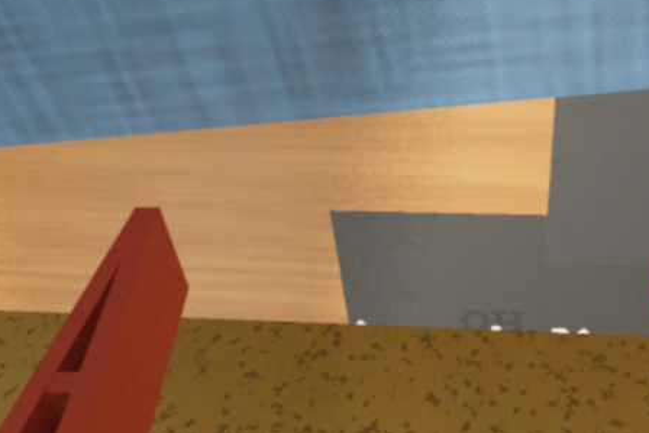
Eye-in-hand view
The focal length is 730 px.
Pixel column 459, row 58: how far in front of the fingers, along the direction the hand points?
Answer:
Roughly 9.9 cm ahead of the tips.
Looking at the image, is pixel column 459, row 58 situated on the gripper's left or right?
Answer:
Right, judging by the image.
